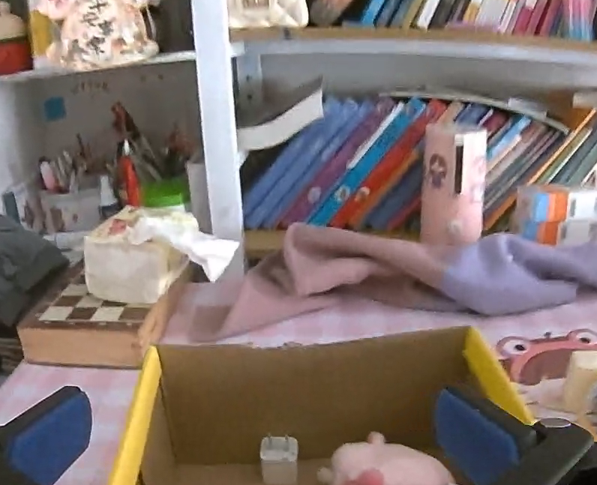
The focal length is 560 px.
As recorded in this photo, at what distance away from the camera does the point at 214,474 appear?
1.333ft

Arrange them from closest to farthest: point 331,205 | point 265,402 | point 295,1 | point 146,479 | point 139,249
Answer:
point 146,479
point 265,402
point 139,249
point 295,1
point 331,205

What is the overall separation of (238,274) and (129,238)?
0.683 feet

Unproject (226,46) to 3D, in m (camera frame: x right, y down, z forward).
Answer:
(-0.084, -0.235, 0.637)

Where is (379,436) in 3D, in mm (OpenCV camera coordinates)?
(58, 137, 376)

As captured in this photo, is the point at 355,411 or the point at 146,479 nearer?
the point at 146,479

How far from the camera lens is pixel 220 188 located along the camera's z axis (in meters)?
0.699

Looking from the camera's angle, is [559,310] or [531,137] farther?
[531,137]

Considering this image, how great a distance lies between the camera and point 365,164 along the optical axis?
0.763m

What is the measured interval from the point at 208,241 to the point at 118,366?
0.539ft

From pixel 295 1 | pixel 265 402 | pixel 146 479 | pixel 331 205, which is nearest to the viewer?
pixel 146 479

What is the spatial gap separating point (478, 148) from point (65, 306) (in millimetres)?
527

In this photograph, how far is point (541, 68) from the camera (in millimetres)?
833

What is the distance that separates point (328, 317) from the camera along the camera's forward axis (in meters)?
0.645

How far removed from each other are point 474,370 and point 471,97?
1.583ft

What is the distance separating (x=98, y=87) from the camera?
0.950 m

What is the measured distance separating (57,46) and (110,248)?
0.281 meters

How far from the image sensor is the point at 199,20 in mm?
623

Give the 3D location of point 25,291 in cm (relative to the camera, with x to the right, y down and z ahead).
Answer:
(-36.2, 6.5, 67.8)

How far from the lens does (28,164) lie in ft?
3.016

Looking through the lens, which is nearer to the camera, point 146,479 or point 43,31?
point 146,479

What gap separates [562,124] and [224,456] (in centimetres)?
63.8

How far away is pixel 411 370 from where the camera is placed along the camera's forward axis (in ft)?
1.291
